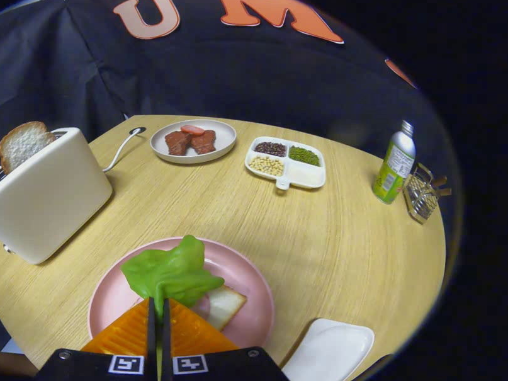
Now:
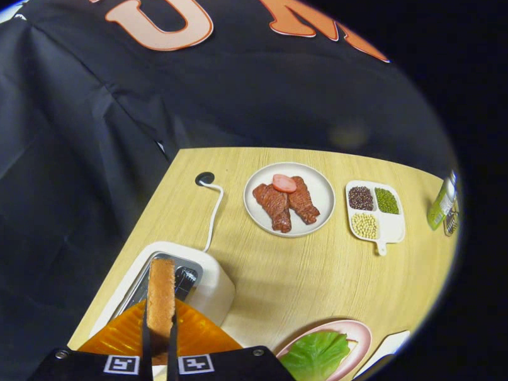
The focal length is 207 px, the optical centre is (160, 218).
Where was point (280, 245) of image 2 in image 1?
[169, 170]
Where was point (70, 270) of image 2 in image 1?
hidden
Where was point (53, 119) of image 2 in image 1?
[46, 78]
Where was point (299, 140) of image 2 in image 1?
[240, 119]
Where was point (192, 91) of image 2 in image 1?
[160, 72]
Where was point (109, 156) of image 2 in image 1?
[79, 116]
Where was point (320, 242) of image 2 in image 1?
[209, 171]
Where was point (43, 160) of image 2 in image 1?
[26, 106]
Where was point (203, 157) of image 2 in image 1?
[146, 119]
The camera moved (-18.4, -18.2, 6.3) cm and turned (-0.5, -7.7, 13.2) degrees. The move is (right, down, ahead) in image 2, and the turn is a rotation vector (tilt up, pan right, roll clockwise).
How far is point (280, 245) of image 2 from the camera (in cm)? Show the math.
Same point in image 1: (169, 170)
Lens distortion: too large to triangulate
Depth ≈ 34.5 cm
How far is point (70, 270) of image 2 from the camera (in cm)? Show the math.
Same point in image 1: hidden, so can't triangulate
Depth ≈ 80.1 cm
